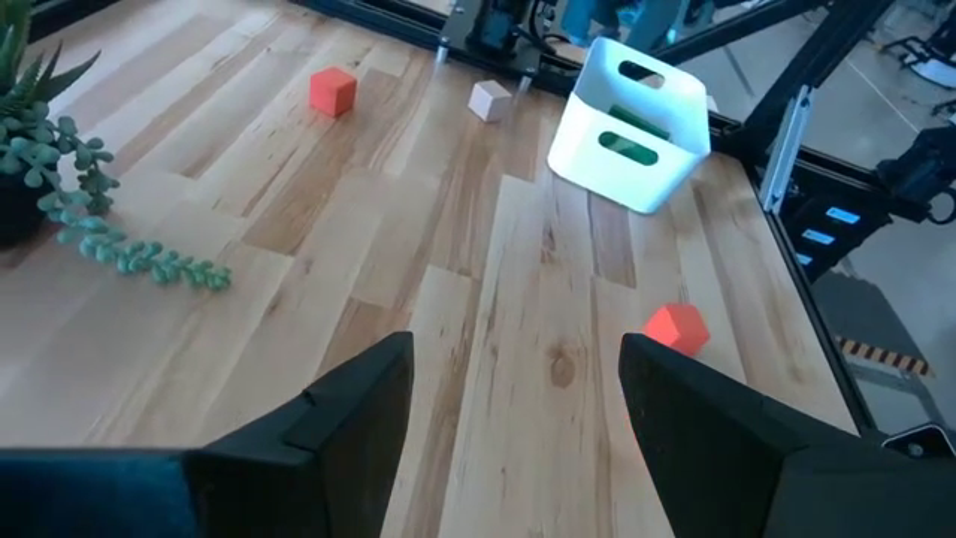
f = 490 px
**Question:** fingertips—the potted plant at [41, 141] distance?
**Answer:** 30.2 cm.

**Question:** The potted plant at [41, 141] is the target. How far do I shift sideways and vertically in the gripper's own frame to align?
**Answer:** 24.8 cm to the left, 3.4 cm up.

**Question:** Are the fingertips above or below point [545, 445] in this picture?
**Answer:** Above.

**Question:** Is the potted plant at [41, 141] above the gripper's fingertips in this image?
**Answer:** Yes.

